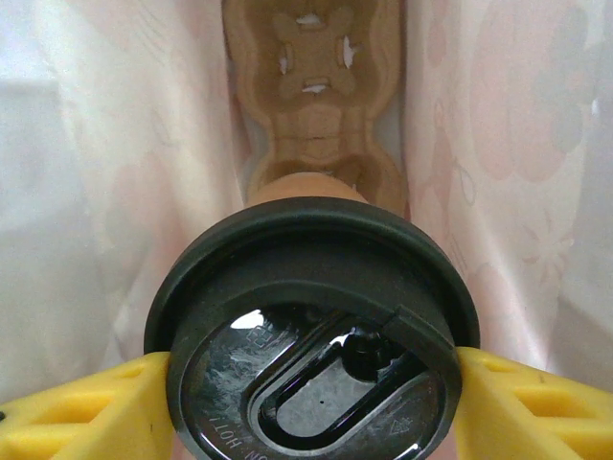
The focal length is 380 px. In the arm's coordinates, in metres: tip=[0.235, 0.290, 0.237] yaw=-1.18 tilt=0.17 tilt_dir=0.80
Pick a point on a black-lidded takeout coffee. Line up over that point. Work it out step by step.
Black-lidded takeout coffee: at (311, 317)
Going straight down, the gripper lands at: (312, 372)
Gap right in the picture ~ 0.000 m
Gap up in the picture ~ 0.022 m
Picture right, in the arm's axes = (cos(yaw), sin(yaw)) = (cos(-1.18), sin(-1.18)) = (0.381, -0.925)
Picture up, in the arm's axes = (-sin(yaw), cos(yaw)) = (0.925, 0.381)
Move = gap right * picture right + gap up * picture up = 0.000 * (0.381, -0.925) + 0.022 * (0.925, 0.381) = (0.020, 0.008) m
Target = tip + move = (0.235, 0.290) + (0.020, 0.008) = (0.255, 0.298) m
Distance to move = sqrt(0.020**2 + 0.008**2) = 0.022 m
Lined up before moving (within 0.02 m)? 0.022 >= 0.02, so no
